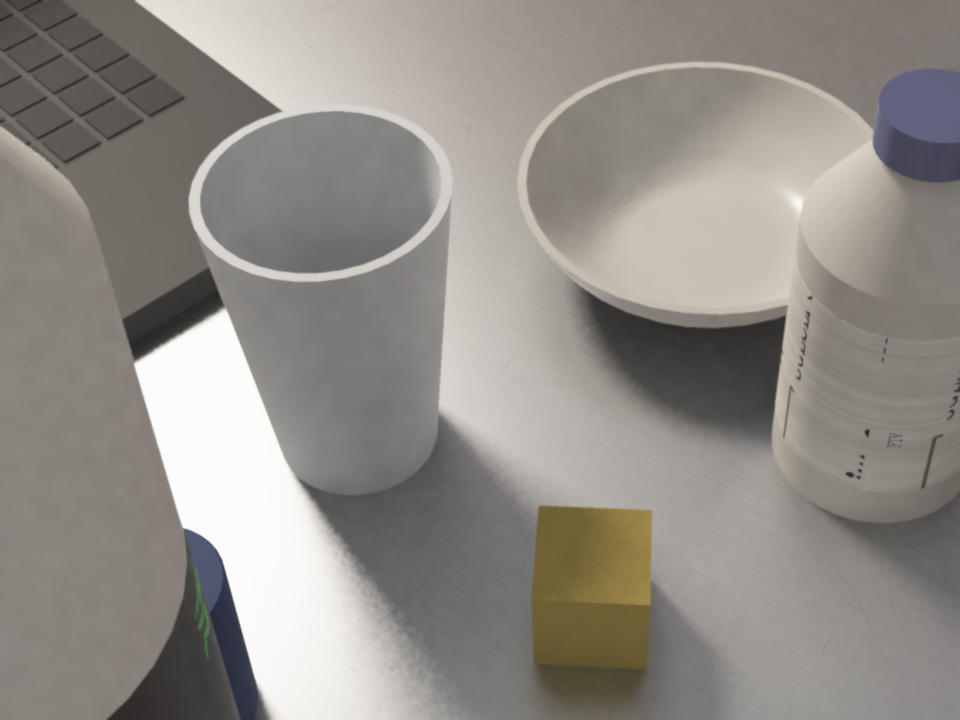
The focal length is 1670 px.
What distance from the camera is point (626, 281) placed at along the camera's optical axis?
57.3 centimetres

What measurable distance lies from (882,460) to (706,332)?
9.6 cm

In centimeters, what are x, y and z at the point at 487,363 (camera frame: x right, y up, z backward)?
(0.2, -0.1, -55.6)

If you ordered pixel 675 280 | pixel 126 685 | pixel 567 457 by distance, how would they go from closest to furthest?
pixel 126 685 < pixel 567 457 < pixel 675 280

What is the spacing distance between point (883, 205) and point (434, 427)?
0.531 feet

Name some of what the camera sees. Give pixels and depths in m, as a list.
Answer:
- bowl [684,187]: 0.605 m

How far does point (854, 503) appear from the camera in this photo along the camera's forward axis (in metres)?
0.500

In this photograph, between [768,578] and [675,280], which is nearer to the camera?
[768,578]

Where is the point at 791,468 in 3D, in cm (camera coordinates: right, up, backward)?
(9.6, -3.3, -51.2)

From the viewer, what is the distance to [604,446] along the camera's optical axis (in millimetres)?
530

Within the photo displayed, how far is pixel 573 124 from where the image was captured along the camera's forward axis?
59.6cm

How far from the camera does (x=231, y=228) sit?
48.5 centimetres

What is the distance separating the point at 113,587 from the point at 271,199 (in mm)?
234

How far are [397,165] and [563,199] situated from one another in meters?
0.112

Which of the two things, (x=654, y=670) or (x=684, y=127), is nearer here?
(x=654, y=670)

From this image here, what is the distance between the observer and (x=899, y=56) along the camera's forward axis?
656 mm

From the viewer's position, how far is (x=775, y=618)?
48.4 cm

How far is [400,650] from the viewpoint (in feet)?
1.582
